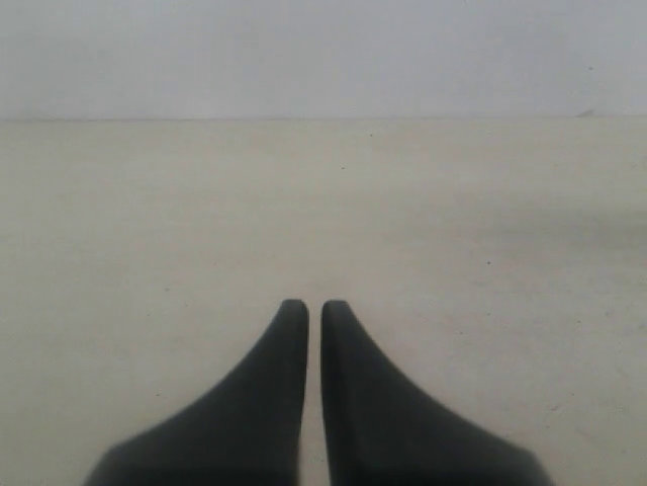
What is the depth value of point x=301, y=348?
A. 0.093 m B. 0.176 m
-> A
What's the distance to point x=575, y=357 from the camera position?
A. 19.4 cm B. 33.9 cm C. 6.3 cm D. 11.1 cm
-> B
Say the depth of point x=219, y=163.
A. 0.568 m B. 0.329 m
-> A
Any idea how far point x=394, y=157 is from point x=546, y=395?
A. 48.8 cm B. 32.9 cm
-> B
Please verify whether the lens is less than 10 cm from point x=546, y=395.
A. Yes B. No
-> B
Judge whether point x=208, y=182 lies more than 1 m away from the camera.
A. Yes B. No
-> B
